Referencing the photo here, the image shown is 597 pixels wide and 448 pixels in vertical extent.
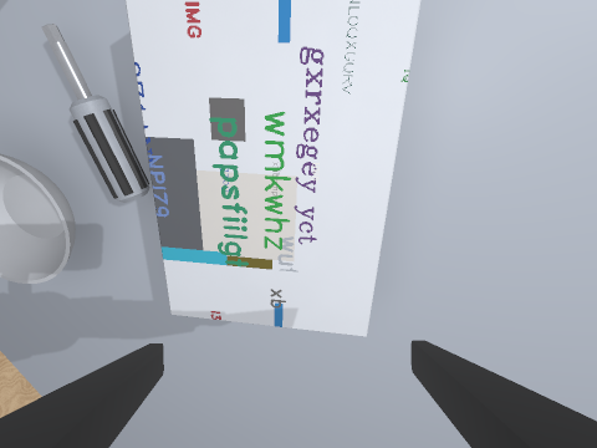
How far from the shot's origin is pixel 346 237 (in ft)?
0.633

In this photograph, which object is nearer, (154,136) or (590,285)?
(154,136)

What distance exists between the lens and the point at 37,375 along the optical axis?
0.338 meters

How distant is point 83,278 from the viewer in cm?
27.9

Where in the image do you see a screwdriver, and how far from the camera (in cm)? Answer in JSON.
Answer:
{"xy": [100, 128], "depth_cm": 20.1}

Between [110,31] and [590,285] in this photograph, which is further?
[590,285]

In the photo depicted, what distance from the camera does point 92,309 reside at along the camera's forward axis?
292 millimetres

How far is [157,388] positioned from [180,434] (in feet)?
0.229

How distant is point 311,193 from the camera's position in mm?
184

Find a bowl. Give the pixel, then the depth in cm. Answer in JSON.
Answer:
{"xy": [4, 215], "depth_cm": 25.4}

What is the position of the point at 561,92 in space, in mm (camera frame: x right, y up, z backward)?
(147, 74, -192)

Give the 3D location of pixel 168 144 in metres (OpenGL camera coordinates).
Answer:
(-0.074, 0.044, -0.180)

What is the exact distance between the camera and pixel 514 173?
21.2 centimetres

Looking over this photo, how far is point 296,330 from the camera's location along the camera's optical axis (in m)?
0.279

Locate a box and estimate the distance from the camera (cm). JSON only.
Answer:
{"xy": [273, 152], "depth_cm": 17.7}

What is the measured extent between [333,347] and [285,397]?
0.262ft

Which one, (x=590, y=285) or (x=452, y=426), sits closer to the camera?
(x=590, y=285)

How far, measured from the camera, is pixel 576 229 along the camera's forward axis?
0.223m

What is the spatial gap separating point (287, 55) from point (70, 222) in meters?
0.189
